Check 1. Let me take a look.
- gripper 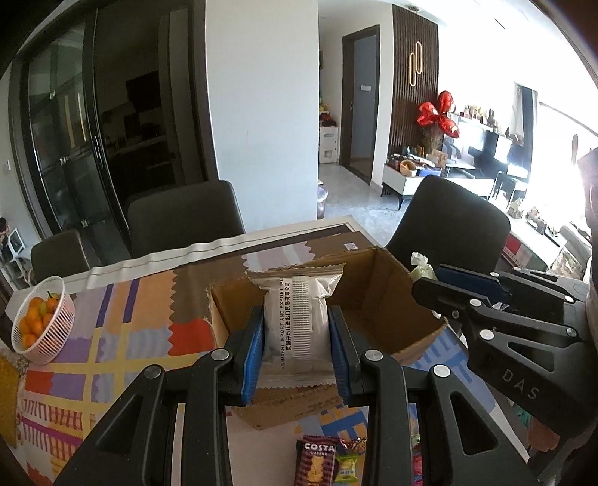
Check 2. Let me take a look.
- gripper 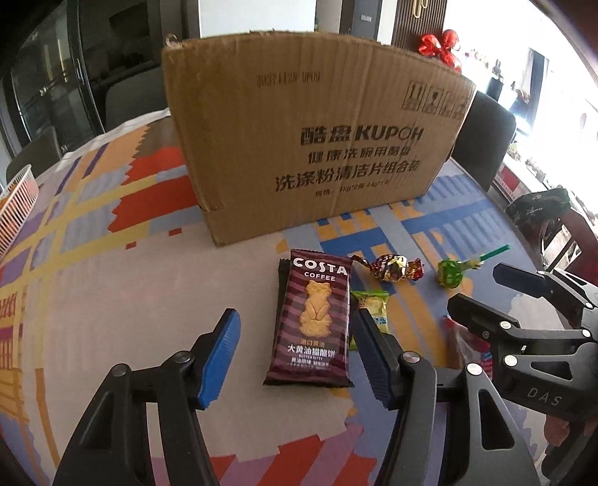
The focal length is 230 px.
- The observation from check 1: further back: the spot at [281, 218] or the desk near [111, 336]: spot at [281, 218]
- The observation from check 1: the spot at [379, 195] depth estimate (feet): 8
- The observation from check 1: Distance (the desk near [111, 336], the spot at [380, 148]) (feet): 9
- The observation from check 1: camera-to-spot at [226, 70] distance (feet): 3
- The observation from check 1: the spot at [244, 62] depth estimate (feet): 3
